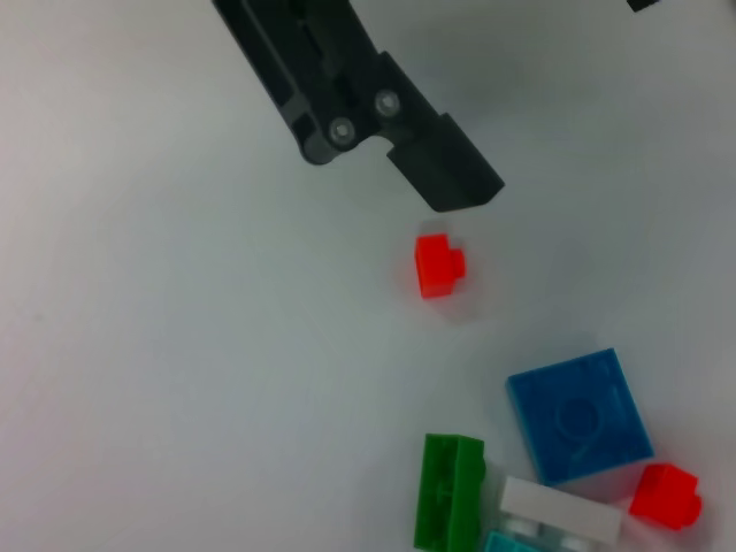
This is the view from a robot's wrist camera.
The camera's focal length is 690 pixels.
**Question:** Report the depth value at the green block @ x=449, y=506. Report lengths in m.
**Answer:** About 0.194 m

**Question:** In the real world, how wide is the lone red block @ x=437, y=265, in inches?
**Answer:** About 0.6 in

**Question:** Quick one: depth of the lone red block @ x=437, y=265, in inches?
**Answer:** About 8.1 in

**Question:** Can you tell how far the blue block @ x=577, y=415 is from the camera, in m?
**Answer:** About 0.198 m

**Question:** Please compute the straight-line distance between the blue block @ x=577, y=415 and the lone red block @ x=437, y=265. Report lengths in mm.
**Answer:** About 58 mm

